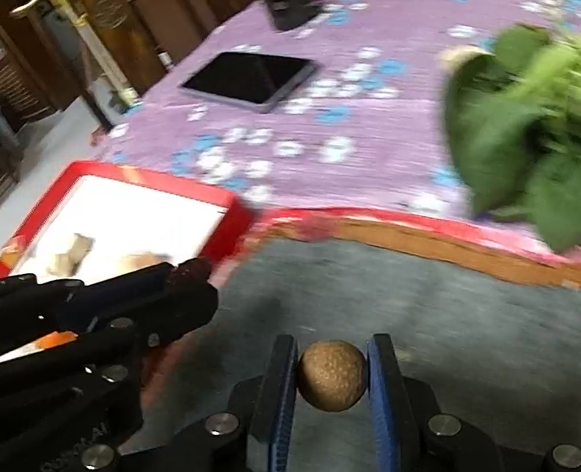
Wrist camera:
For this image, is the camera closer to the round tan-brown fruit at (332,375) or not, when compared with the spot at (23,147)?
yes
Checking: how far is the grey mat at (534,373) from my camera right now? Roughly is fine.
Its depth is about 15 centimeters.
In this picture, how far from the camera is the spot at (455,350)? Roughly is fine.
Maybe 17 centimeters.
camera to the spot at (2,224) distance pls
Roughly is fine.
Roughly 238 centimeters from the viewpoint.
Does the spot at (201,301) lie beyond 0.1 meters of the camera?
yes
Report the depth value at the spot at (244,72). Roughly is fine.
The depth is 40 centimeters.
